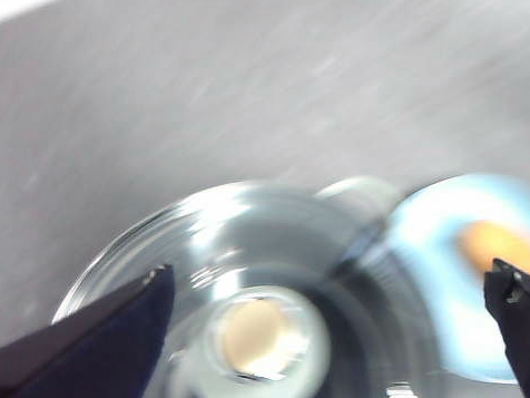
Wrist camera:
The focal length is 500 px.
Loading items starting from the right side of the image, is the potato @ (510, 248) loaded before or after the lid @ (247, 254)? before
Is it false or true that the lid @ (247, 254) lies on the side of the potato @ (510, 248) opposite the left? false
